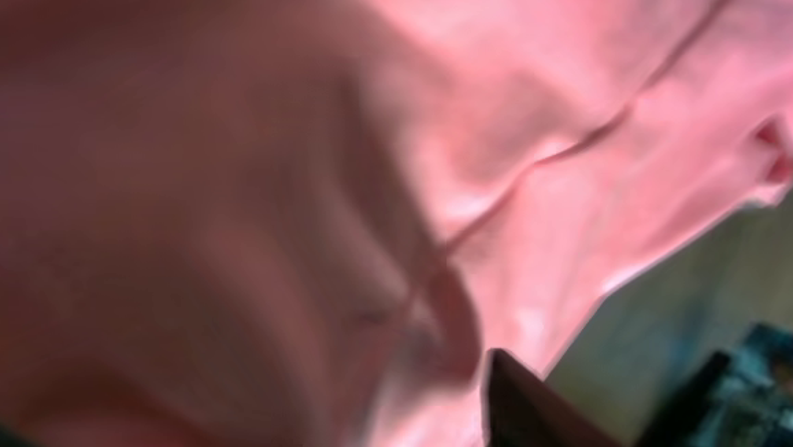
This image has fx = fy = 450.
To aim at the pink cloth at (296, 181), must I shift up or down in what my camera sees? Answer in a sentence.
Shift up, then it points at the pink cloth.
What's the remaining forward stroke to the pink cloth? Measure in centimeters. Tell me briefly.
About 1.5 centimetres.
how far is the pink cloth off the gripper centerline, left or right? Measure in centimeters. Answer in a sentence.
It's 1.3 centimetres left.
